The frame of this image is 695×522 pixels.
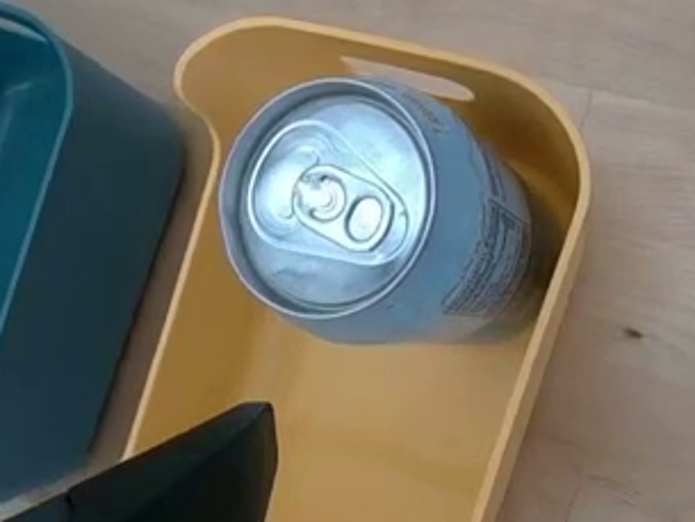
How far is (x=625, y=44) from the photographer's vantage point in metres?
0.26

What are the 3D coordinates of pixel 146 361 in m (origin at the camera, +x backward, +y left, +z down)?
(-0.344, 0.087, 0.045)

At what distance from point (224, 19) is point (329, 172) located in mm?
204

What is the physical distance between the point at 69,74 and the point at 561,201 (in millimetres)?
173

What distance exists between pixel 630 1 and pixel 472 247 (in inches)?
6.10

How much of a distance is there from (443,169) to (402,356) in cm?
13.9

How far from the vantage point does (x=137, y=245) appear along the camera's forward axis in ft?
1.06

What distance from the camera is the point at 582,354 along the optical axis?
0.26 meters

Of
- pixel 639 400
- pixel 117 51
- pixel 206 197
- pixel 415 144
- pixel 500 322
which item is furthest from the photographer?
pixel 117 51

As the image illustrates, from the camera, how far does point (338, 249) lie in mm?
166

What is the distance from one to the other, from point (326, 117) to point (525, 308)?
9.5cm

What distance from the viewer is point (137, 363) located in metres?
0.35

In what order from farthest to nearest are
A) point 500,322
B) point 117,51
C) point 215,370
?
1. point 117,51
2. point 215,370
3. point 500,322

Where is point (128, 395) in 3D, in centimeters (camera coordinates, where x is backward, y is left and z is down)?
(-34.6, 9.6, 6.1)

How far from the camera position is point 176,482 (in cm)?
8.0

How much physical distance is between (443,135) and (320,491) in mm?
181

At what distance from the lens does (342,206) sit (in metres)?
0.17

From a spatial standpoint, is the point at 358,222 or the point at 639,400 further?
the point at 639,400

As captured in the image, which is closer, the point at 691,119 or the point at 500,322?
the point at 500,322

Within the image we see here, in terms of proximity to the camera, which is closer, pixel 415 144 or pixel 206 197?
pixel 415 144

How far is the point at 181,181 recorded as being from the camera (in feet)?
1.12

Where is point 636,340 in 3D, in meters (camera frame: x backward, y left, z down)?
(-0.250, -0.103, 0.028)

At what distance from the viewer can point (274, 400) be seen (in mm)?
310
